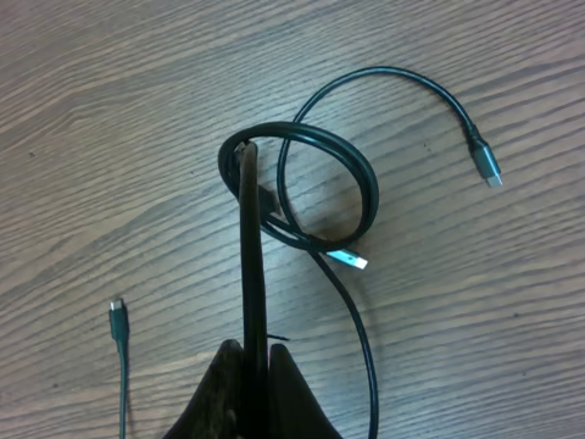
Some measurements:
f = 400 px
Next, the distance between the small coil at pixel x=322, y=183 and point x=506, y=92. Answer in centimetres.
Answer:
Roughly 13.3 centimetres.
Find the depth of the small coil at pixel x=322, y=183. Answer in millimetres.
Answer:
Around 281 millimetres.
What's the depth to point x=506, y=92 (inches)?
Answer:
Roughly 10.5 inches.
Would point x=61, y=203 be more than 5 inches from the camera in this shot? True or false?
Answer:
true
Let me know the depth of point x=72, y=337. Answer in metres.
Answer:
The depth is 0.308 metres.
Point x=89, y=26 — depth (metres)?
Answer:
Estimated at 0.284 metres.
